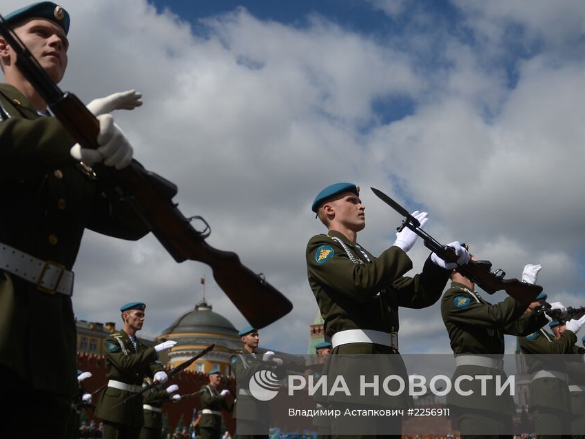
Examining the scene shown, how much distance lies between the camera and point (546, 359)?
8.55m

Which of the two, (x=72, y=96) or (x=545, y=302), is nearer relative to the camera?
(x=72, y=96)

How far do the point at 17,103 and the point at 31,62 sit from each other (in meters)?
0.34

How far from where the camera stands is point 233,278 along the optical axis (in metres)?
2.71

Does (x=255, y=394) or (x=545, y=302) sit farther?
(x=255, y=394)

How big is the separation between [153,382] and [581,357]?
605cm

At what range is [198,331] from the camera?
73.1 meters

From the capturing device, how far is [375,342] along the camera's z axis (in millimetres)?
4931

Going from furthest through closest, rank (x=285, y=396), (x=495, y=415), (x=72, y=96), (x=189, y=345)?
1. (x=189, y=345)
2. (x=285, y=396)
3. (x=495, y=415)
4. (x=72, y=96)

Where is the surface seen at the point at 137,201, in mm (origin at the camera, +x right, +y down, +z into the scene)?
(-630, -72, 2560)

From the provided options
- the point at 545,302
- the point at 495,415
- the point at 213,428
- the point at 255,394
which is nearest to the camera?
the point at 495,415

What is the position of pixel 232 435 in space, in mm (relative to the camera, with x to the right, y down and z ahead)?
(-3572, 12608, 38266)

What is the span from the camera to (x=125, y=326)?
8.87m

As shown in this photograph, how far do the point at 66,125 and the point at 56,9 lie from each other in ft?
3.17

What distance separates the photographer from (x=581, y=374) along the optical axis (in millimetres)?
8936

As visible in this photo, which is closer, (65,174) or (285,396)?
(65,174)

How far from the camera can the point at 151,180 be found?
251cm

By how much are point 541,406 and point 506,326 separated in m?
2.05

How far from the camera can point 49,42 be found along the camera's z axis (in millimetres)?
2773

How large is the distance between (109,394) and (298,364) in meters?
8.90

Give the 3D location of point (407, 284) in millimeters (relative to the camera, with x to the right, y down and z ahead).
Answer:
(970, 552, 5620)

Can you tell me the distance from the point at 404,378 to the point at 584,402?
15.9 ft

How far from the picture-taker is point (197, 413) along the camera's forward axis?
122ft
